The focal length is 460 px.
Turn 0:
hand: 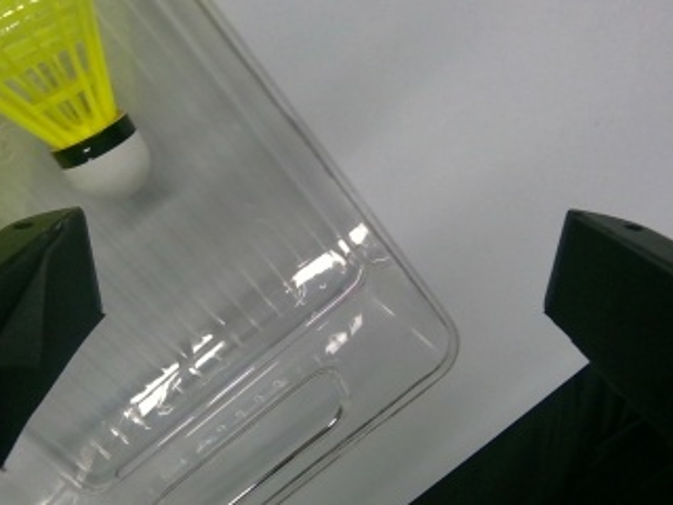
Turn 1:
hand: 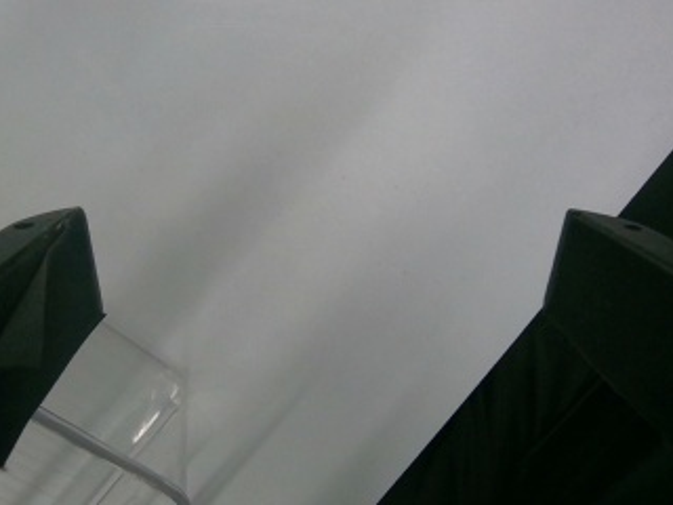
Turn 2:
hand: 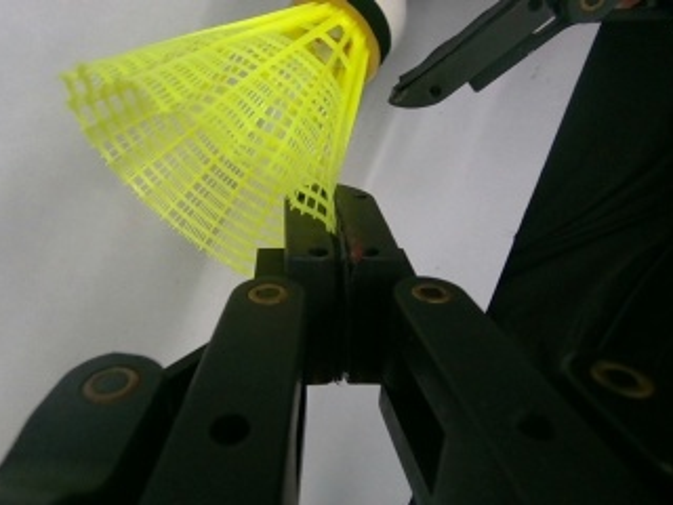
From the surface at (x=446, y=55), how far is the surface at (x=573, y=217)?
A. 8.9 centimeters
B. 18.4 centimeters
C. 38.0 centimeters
B
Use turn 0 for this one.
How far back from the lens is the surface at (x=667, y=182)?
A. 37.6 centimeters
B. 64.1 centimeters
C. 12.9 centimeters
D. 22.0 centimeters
D
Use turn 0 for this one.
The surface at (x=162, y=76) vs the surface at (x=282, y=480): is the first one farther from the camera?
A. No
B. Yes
A
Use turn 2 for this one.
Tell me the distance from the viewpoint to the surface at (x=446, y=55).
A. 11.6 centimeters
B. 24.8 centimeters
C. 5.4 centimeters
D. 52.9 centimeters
A
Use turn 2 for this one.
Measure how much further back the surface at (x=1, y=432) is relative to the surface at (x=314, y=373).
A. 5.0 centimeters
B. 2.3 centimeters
A
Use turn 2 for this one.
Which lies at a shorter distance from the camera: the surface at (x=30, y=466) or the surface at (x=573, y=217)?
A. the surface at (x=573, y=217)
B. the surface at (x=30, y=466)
B
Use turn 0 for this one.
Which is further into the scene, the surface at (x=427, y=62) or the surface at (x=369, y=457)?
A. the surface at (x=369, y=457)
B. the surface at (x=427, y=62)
A
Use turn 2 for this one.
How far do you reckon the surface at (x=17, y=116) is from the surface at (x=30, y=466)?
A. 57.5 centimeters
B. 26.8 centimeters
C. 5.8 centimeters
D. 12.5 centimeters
D
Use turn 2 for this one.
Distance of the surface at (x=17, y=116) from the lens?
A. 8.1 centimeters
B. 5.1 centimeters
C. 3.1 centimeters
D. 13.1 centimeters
D
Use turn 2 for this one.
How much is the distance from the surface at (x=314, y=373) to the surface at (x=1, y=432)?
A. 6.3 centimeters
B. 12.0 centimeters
B
